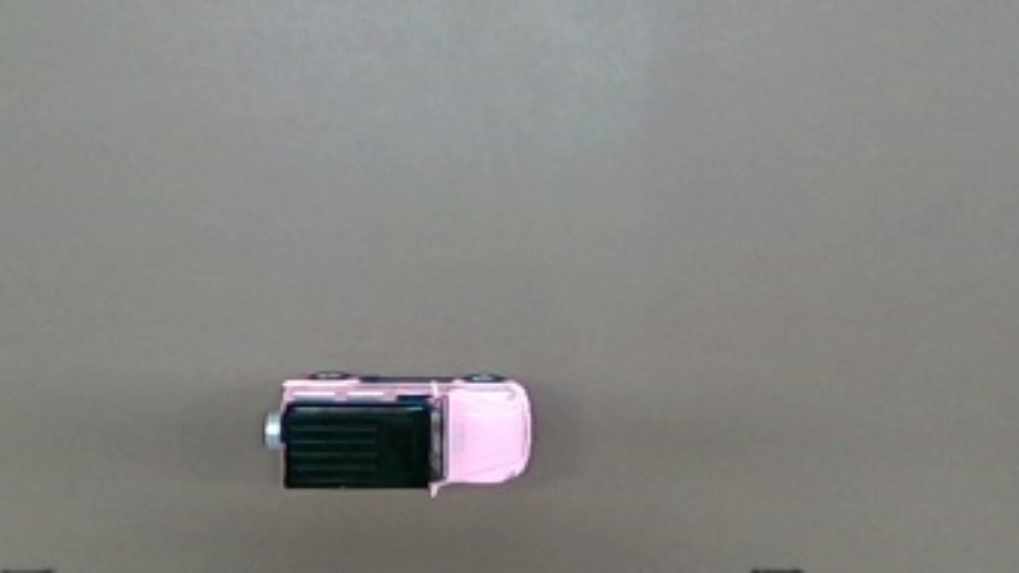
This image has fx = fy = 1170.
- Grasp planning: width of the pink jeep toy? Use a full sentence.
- Width-wise, the pink jeep toy comes in at 2.1 inches.
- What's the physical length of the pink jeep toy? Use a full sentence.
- Measured along its longest side, the pink jeep toy is about 5.1 inches.
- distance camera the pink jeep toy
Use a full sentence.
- The distance between the camera and the pink jeep toy comes out to 22.1 inches.
